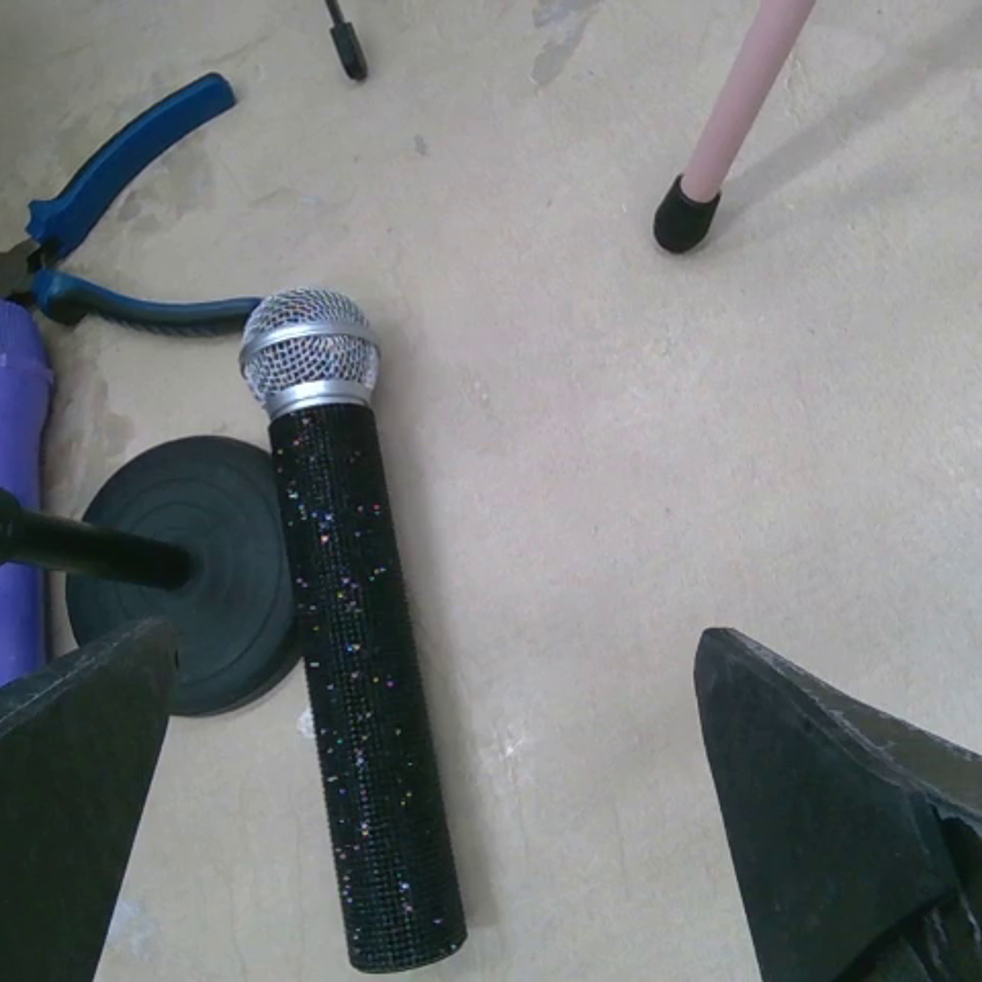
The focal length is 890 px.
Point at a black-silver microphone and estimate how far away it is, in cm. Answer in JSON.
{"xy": [305, 359], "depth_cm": 30.7}
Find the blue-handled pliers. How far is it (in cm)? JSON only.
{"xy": [66, 215], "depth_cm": 38.8}
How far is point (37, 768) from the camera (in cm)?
10.1
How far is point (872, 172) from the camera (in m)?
0.316
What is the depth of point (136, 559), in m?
0.304
